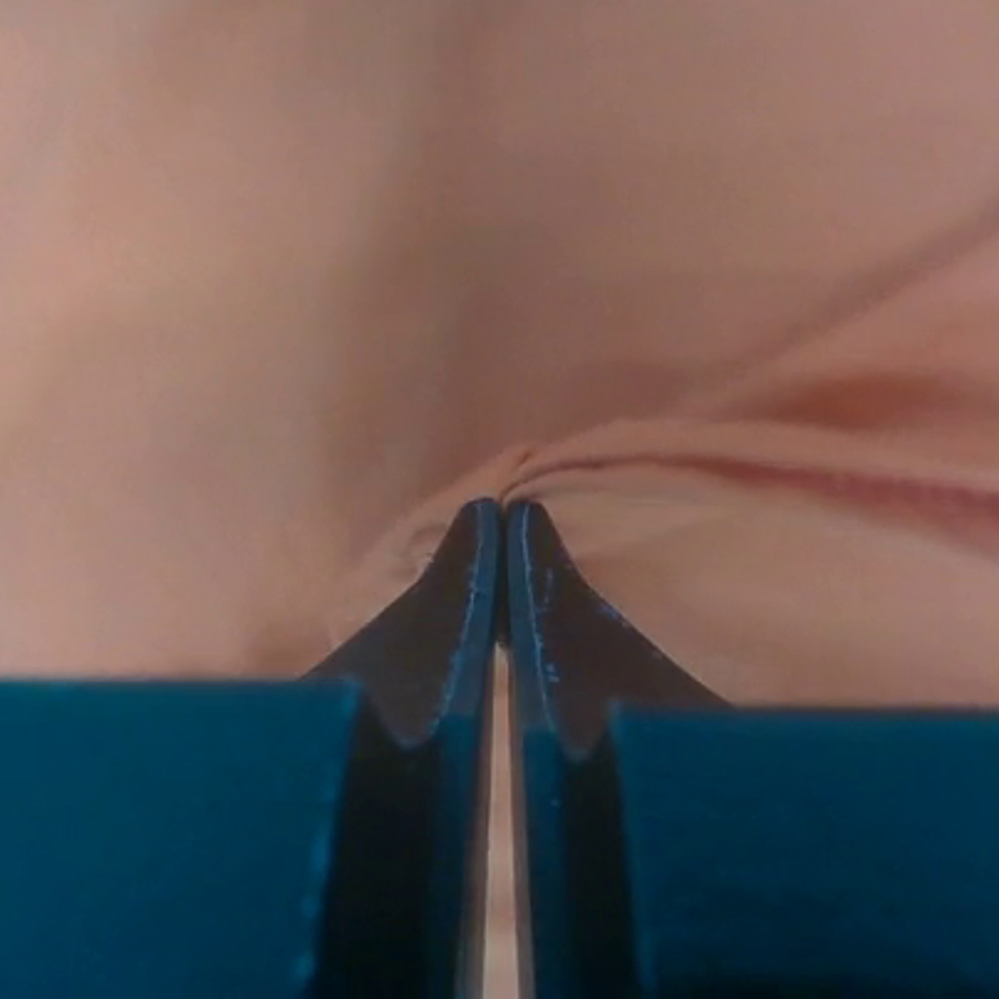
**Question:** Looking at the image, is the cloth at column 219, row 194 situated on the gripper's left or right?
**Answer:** left

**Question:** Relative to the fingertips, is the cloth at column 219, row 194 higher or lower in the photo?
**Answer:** higher

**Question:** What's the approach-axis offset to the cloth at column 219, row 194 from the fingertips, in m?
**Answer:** 0.068

